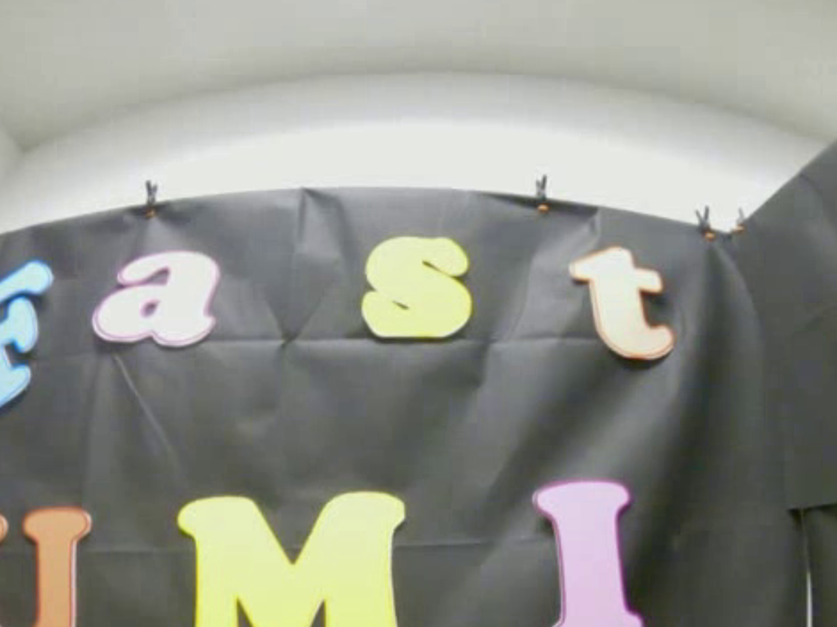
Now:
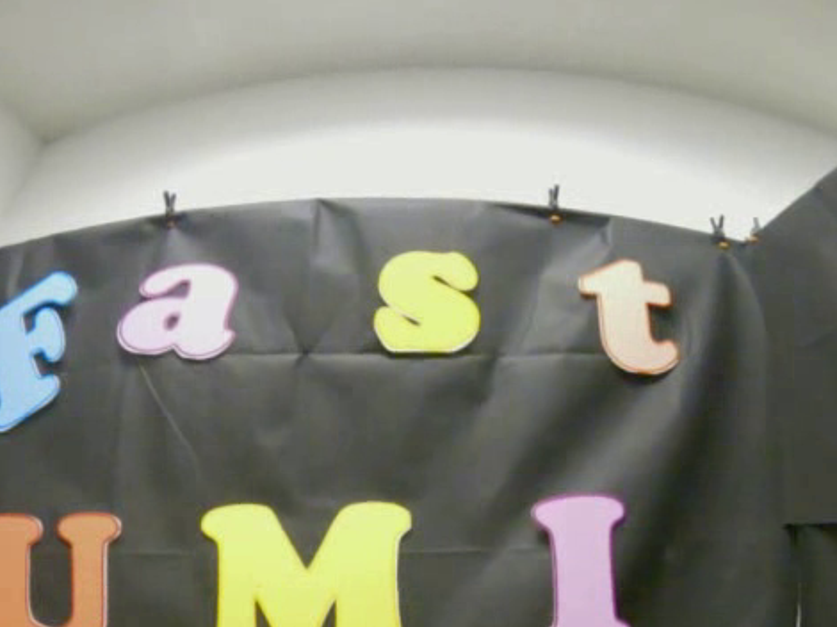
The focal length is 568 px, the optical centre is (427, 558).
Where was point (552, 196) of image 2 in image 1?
[540, 187]
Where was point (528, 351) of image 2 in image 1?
[520, 337]
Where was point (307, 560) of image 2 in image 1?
[293, 555]
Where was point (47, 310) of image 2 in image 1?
[20, 300]
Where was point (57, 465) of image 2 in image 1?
[26, 460]
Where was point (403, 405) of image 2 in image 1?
[393, 391]
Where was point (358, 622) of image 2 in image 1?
[350, 621]
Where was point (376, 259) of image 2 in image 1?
[363, 245]
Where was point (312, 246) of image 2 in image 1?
[297, 233]
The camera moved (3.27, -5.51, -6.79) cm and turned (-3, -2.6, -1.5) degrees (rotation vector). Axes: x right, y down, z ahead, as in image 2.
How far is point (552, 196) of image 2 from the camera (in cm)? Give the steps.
Same point in image 1: (540, 187)
Lens distortion: too large to triangulate
Depth by eye ≈ 92.0 cm
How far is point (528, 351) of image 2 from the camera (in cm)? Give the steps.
Same point in image 1: (520, 337)
Lens distortion: too large to triangulate
Depth by eye ≈ 91.9 cm
